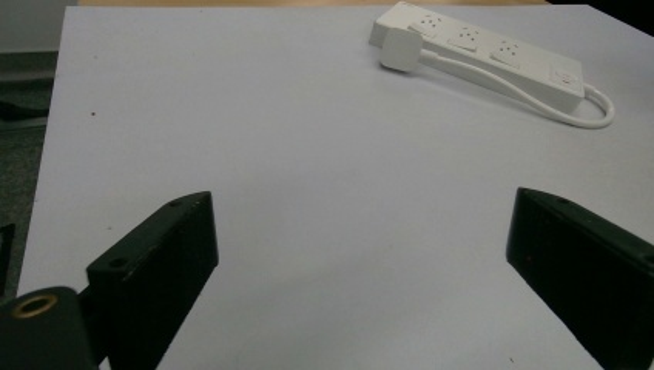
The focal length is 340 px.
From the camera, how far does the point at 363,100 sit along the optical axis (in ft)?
0.944

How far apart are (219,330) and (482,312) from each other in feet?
0.427

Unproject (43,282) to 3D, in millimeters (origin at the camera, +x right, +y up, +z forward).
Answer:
(-129, -45, 152)

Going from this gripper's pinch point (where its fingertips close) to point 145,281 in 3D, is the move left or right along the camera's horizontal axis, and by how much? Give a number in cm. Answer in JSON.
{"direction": "left", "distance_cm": 4.5}

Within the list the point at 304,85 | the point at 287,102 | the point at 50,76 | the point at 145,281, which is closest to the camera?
the point at 145,281

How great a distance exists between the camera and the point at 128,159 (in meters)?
0.208

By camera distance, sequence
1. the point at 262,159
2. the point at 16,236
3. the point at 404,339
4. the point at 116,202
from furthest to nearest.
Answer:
the point at 16,236, the point at 262,159, the point at 116,202, the point at 404,339

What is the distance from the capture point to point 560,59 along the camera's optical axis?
0.353 meters

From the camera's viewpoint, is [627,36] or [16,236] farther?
[16,236]

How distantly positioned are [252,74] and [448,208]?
0.645 feet

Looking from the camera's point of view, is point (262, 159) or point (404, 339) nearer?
point (404, 339)

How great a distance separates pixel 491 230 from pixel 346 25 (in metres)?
0.292

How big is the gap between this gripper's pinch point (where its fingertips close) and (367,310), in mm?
75

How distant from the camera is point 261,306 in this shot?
158 millimetres

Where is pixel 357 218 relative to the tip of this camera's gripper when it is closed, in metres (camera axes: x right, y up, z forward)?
(0.008, -0.012, 0.089)

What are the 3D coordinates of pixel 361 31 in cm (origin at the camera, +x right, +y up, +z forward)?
(4.0, 17.7, 38.5)

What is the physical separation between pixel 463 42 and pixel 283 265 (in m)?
0.301

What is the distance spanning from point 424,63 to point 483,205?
18.9 cm

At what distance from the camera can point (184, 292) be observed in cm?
8.0

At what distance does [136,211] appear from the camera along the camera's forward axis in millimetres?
183

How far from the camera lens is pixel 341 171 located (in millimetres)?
227

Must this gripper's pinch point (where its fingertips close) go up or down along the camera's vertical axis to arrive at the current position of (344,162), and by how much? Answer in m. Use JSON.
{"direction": "up", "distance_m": 0.023}

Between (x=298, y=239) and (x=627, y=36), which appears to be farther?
(x=627, y=36)

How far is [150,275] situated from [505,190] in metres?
0.236

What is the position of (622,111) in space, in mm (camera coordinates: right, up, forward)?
(306, 76, 345)

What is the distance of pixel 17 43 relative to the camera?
44.27 inches

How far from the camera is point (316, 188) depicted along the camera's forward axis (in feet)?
0.699
